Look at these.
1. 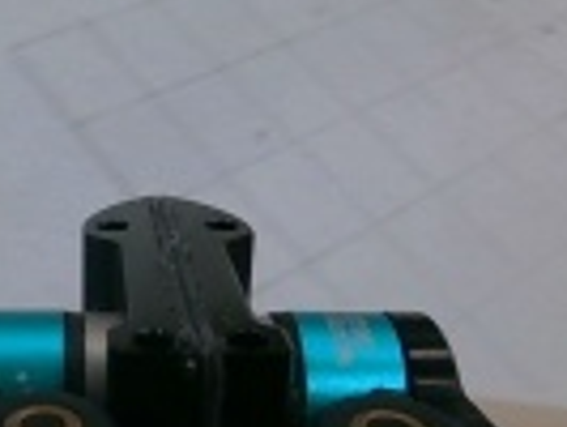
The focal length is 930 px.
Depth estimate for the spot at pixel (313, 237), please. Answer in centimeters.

18.2

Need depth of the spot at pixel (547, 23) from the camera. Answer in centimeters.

25.6

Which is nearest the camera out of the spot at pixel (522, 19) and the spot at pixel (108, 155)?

spot at pixel (108, 155)

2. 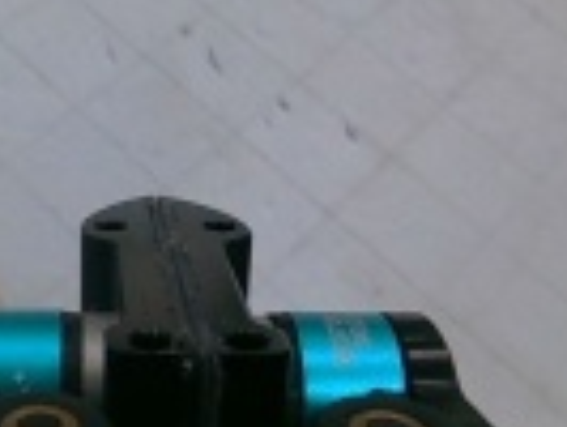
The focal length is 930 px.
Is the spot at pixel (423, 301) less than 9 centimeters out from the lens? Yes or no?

No

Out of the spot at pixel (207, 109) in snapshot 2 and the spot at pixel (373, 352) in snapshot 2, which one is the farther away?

spot at pixel (207, 109) in snapshot 2

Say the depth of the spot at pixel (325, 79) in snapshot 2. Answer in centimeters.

19.6

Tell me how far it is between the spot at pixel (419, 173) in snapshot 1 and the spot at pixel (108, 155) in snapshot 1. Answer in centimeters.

6.6

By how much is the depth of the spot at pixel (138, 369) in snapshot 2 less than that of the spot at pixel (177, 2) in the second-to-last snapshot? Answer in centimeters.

14.5

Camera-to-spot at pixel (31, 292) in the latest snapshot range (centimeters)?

15.2

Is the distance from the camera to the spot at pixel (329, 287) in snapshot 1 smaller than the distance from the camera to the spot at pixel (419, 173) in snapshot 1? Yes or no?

Yes

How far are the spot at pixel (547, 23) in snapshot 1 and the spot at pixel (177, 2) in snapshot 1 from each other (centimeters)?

9.9

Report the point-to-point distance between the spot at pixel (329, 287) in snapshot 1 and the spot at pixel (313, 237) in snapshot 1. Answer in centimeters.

1.2

